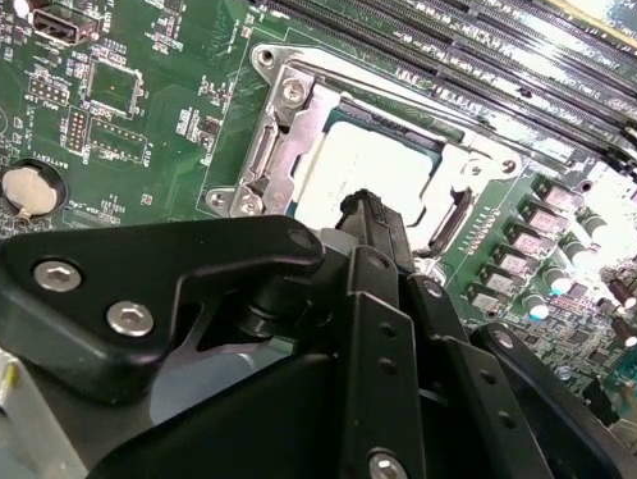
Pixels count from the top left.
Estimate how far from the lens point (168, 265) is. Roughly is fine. 9 cm
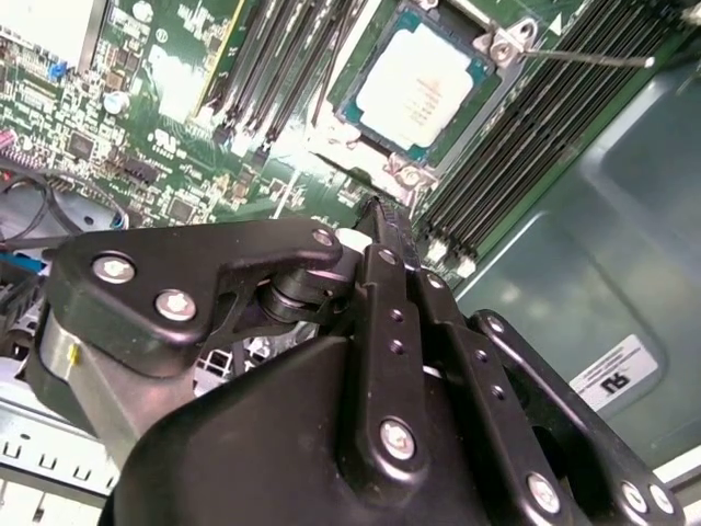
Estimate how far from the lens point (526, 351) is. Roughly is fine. 12 cm
